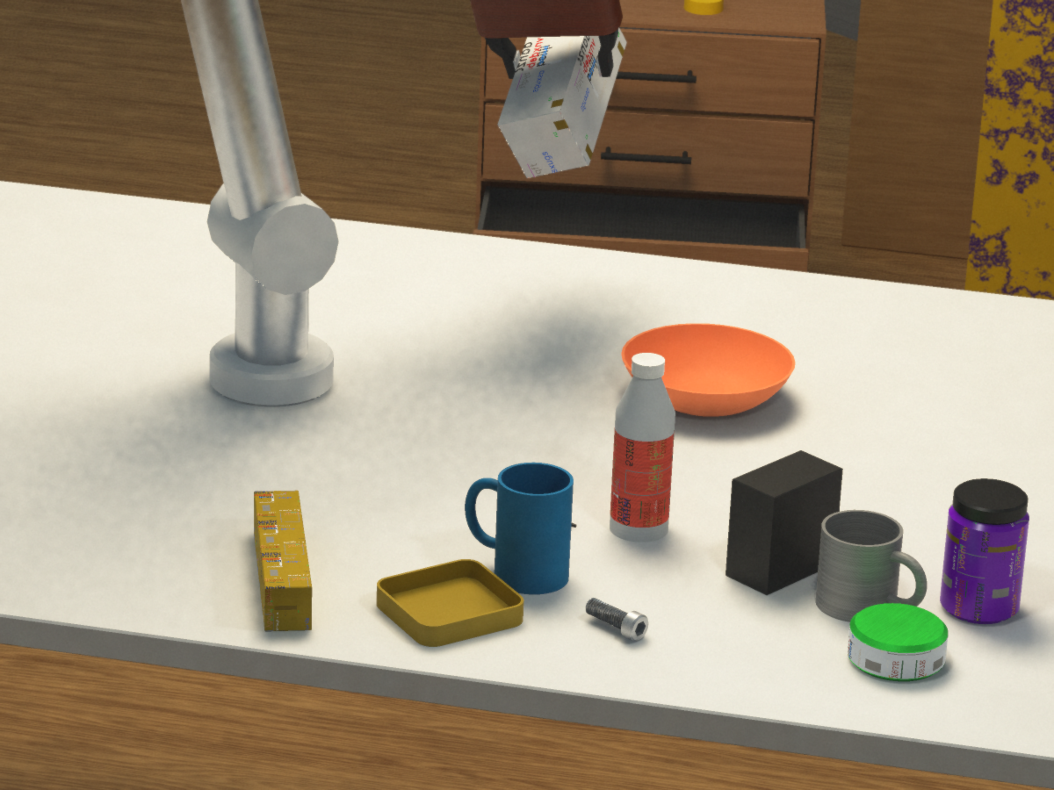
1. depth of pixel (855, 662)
2.94 meters
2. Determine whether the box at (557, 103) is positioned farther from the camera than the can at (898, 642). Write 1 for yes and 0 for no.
1
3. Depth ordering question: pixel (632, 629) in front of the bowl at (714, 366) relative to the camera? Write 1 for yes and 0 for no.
1
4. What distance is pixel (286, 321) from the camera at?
3.38 meters
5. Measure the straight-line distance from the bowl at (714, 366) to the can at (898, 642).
0.63 meters
